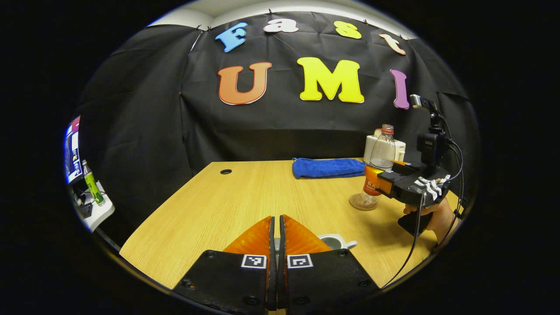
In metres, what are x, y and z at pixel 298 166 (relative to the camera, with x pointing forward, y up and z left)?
(0.573, -0.033, -0.081)

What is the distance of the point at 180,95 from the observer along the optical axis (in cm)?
62.6

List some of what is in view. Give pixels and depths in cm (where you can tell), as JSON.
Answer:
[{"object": "white teapot", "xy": [336, 241]}, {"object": "wooden table", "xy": [227, 197], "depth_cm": 39.5}, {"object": "blue towel", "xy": [328, 167], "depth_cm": 54.6}, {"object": "green bottle", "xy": [92, 183]}, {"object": "coaster", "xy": [360, 204], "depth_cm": 32.2}]

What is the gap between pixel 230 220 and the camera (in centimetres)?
29.4

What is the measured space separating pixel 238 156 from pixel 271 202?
17.26 inches

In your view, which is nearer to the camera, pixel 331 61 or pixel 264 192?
pixel 264 192

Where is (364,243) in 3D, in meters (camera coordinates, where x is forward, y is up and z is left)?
(0.194, -0.194, -0.175)

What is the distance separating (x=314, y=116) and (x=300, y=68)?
30.8 centimetres

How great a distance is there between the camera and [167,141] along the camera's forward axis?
607 mm

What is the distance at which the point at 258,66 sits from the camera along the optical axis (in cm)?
61.0

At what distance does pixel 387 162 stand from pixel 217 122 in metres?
0.758

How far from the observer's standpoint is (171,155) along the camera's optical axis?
63.6 centimetres

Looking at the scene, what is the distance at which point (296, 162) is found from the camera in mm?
614

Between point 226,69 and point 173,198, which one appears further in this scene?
point 226,69

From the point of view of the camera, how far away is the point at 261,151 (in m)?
0.717

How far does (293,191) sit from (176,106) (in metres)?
0.844

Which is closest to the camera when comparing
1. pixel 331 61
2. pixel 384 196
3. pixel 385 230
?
pixel 385 230

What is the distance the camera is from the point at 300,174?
1.708 ft
